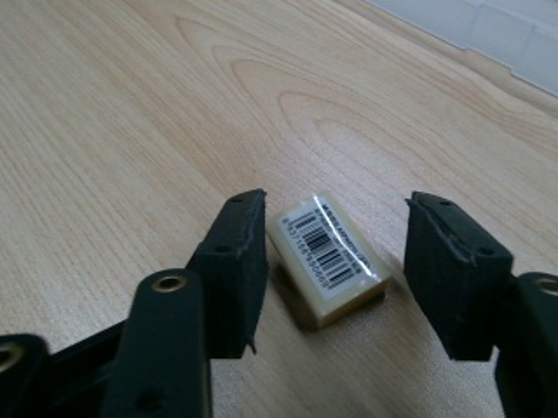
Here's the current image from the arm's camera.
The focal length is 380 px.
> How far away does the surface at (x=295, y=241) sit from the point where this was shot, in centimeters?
about 10.7 centimeters
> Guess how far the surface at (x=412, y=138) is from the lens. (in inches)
about 5.3 inches
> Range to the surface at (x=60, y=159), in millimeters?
about 145 millimeters
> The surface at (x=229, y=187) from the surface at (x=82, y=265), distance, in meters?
about 0.051 meters
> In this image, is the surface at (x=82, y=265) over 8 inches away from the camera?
no
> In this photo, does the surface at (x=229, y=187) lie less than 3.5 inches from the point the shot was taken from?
no
